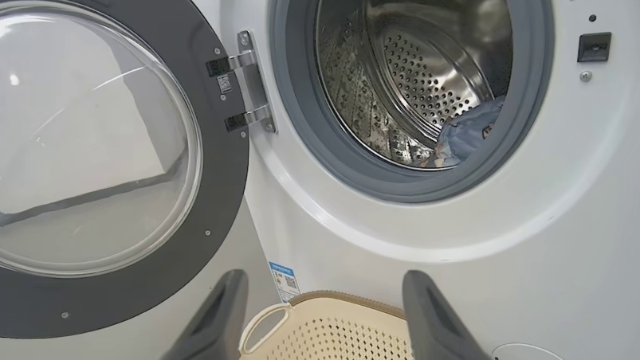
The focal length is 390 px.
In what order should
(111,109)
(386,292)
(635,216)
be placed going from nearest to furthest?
(635,216) < (111,109) < (386,292)

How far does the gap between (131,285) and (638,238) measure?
520mm

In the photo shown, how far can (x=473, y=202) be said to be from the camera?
42.6 cm

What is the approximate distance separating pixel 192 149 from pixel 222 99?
74mm

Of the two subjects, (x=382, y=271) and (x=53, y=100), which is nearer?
(x=53, y=100)

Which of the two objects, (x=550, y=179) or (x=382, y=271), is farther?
(x=382, y=271)

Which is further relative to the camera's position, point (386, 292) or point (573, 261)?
point (386, 292)

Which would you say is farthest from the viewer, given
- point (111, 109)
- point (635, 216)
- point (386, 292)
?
point (386, 292)

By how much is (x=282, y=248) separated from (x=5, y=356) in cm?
70.4

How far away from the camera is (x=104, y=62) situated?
16.05 inches

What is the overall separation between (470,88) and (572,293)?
16.03 inches

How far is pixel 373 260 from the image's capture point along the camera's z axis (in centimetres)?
53.4

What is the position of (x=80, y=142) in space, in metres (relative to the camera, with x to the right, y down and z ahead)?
(-0.250, -0.039, 0.407)

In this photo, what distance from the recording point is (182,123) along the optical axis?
474mm

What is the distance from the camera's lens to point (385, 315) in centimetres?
53.6

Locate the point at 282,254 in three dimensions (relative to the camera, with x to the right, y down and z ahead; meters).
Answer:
(-0.066, 0.129, 0.669)

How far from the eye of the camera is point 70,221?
413 mm

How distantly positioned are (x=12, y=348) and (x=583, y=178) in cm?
110.6

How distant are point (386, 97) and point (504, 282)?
0.427 meters

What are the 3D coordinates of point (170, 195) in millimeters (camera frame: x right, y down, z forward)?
(-184, 19, 480)

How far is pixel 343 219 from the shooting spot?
0.556 meters

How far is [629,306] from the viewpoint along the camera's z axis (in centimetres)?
35.1

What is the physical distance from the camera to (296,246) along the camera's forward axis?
635 mm
